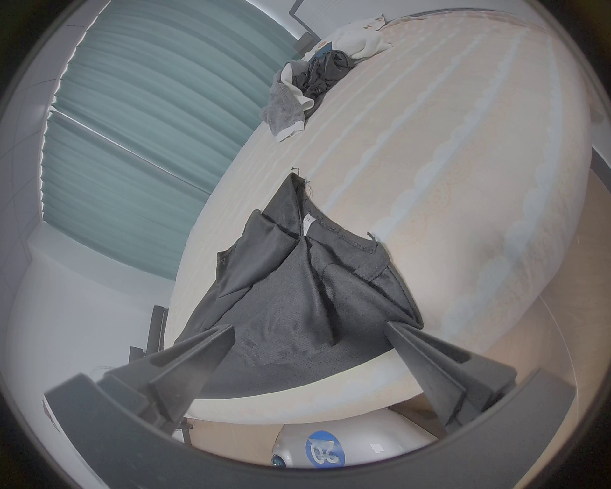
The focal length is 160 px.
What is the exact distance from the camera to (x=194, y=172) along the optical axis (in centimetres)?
139.3

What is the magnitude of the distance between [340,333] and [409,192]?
4.65 inches

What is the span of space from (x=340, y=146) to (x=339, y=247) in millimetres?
150

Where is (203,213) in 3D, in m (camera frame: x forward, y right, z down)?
(1.104, -0.759, -0.234)

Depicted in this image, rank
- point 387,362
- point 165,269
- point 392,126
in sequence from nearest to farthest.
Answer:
1. point 387,362
2. point 392,126
3. point 165,269

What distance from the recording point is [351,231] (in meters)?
0.141

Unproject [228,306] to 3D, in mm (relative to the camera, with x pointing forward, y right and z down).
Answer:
(240, -122, 99)

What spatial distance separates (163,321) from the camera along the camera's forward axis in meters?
1.665

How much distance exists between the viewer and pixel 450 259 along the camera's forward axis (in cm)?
7.8

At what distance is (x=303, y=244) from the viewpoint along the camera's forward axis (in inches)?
6.73

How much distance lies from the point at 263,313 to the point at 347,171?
0.184 meters

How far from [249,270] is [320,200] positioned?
0.443 feet

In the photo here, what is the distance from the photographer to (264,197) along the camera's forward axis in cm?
31.4

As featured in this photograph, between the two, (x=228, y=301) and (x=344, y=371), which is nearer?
(x=344, y=371)

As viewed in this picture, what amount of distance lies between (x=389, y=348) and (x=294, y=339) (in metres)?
0.073

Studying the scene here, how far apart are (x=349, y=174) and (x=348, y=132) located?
0.088 metres

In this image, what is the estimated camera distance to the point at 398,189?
0.394 feet

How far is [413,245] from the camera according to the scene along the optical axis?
9.8cm

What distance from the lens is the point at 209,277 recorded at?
384 millimetres

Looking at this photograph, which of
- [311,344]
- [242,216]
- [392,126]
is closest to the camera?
[311,344]

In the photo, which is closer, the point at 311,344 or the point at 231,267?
the point at 311,344

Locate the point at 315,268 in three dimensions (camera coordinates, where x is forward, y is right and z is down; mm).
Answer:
(142, 9, 20)

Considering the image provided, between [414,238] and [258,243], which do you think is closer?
[414,238]
